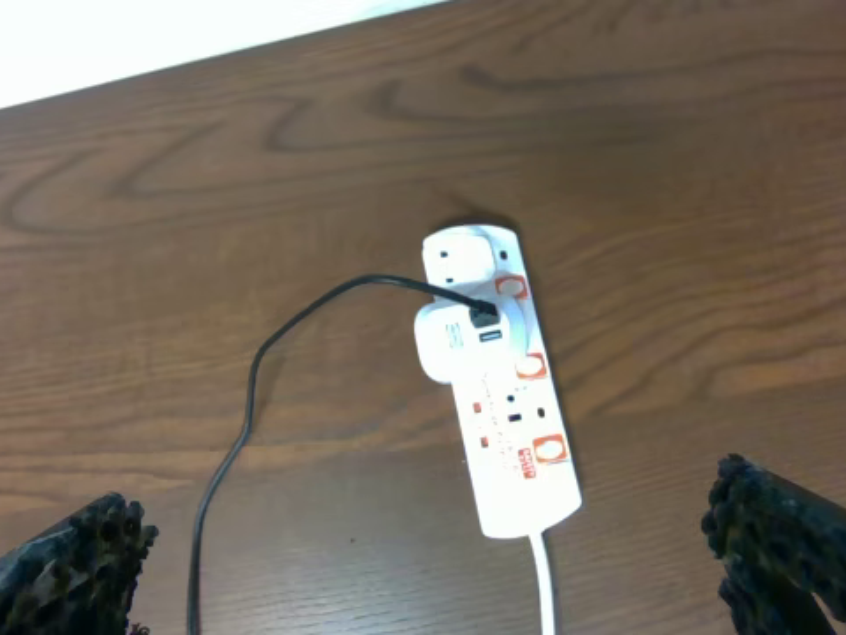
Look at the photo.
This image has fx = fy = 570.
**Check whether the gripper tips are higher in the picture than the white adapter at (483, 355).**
No.

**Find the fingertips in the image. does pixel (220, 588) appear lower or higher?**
Lower.

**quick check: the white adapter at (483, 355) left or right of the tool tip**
Right.

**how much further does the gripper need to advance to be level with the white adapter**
About 23.8 cm.

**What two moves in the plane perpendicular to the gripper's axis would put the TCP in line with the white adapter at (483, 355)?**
Right: 4.9 cm and down: 9.7 cm.

